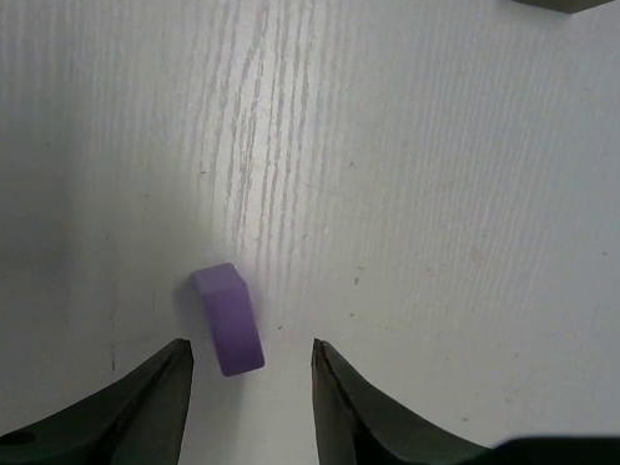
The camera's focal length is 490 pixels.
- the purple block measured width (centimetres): 1.4
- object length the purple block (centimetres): 3.8
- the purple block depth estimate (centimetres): 15.3
